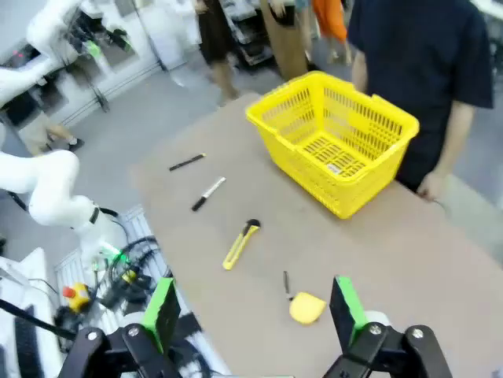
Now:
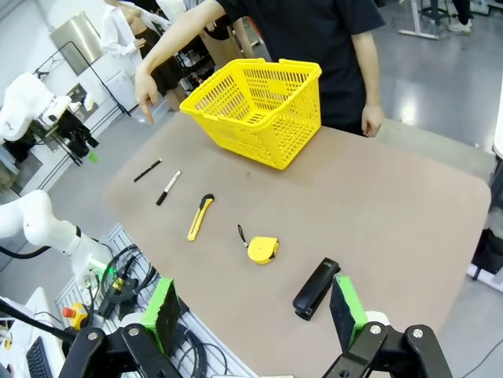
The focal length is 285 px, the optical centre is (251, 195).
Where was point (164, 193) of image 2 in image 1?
[203, 198]
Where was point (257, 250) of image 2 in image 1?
[300, 309]
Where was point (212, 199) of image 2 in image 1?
[258, 227]
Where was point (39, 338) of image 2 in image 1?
[31, 306]
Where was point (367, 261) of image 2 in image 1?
hidden
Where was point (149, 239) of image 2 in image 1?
[177, 248]
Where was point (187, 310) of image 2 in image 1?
[200, 330]
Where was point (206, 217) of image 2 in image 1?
[248, 246]
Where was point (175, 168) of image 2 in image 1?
[219, 173]
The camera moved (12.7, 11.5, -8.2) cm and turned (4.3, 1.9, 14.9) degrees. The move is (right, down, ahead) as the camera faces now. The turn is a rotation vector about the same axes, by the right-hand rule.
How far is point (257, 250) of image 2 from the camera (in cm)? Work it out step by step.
In image 1: (300, 309)
Lens distortion: too large to triangulate
Estimated depth ≈ 59.8 cm
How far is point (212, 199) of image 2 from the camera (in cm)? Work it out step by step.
In image 1: (258, 227)
Lens distortion: small
Without the rotation = (258, 227) rotated by (-4.3, -1.9, -14.9) degrees = (260, 247)
Parallax in x = 260 - 212 = 48 px
Pixels from centre = 260 - 251 = 9 px
Depth = (focal length * move right - pixels from centre * move ahead) / parallax = (285 * 12.7 - 9 * (-8.2)) / 48 = (3619.5 - (-73.8)) / 48 = 3693.3 / 48 = 76.9 cm
